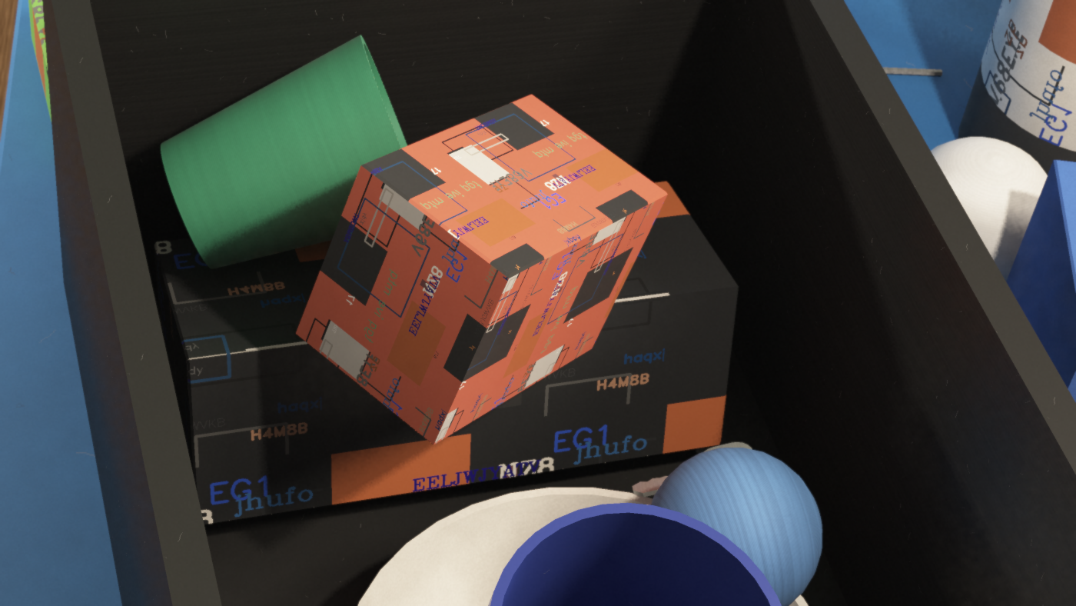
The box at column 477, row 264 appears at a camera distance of 629 mm.
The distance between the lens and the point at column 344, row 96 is 698 mm.
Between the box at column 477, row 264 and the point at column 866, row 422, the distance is 167 mm.
